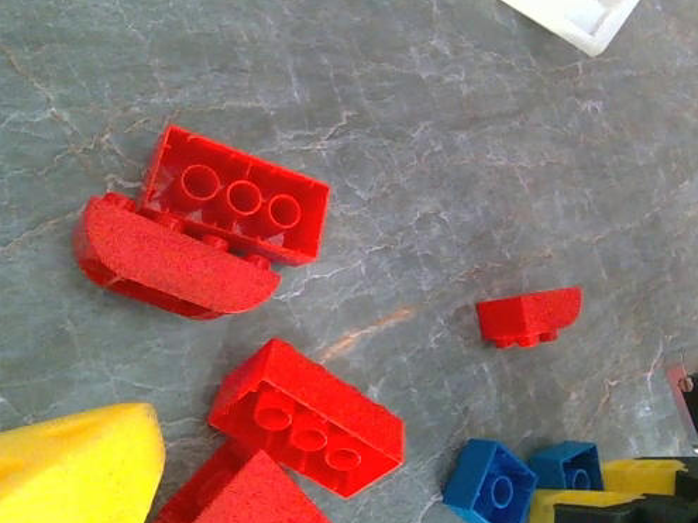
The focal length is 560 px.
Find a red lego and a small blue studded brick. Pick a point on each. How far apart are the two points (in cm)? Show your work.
Red lego: pixel (279, 405), depth ≈ 18.7 cm
Small blue studded brick: pixel (490, 489), depth ≈ 24.2 cm
Gap in the image plane ≈ 9.6 cm
Depth gap = 24.2 − 18.7 = 5.5 cm
Straight-line distance = √(gap in the image plane² + depth gap²) = √(9.6² + 5.5²) = 11.1 cm
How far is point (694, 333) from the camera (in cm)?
41.9
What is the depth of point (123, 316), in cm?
18.8
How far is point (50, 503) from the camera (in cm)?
6.9
